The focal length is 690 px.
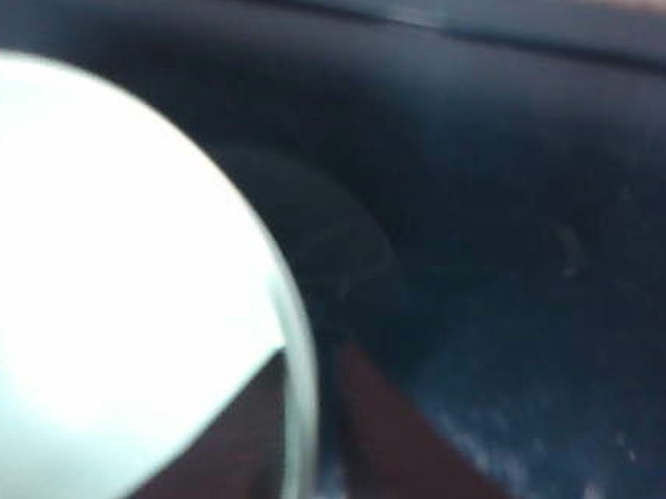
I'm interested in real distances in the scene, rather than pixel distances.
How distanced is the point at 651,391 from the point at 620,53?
0.225 ft

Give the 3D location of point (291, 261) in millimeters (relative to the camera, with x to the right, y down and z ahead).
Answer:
(-10, 3, 160)

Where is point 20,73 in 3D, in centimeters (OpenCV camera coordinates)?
(-5.6, -3.2, 12.2)

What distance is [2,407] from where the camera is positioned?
0.512ft

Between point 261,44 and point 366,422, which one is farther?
point 261,44

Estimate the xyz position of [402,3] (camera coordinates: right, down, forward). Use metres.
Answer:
(0.015, -0.055, 0.152)

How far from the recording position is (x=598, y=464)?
0.478 feet

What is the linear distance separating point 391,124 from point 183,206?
0.049 m

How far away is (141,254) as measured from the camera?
151 mm

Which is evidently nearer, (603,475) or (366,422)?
(366,422)

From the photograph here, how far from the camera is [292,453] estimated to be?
0.107 m

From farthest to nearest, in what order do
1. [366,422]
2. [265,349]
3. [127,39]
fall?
[127,39]
[265,349]
[366,422]

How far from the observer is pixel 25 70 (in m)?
0.123

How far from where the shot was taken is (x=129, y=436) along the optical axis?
0.153 m

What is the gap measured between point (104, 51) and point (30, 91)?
4.8cm

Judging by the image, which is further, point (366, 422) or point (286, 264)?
point (286, 264)

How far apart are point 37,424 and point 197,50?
0.093 metres

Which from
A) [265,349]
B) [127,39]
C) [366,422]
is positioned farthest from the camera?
[127,39]

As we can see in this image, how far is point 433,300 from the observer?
0.153 m

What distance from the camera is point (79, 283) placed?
0.509ft

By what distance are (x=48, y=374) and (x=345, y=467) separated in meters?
0.078

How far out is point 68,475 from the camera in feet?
0.500

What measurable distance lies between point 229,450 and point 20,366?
9.0cm
